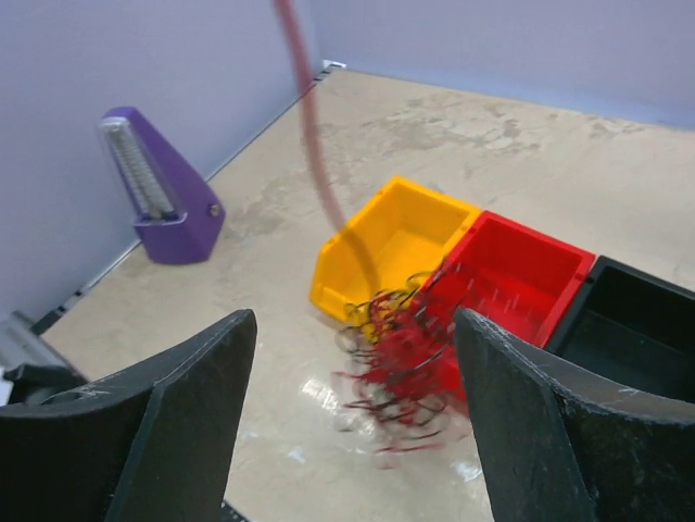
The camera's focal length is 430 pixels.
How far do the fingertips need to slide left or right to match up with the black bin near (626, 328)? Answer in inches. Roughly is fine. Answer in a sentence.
The left/right gap between the gripper fingers and the black bin near (626, 328) measures 11in right.
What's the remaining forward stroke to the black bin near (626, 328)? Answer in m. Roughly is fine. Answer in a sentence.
The approach-axis offset between the TCP and the black bin near (626, 328) is 0.15m.
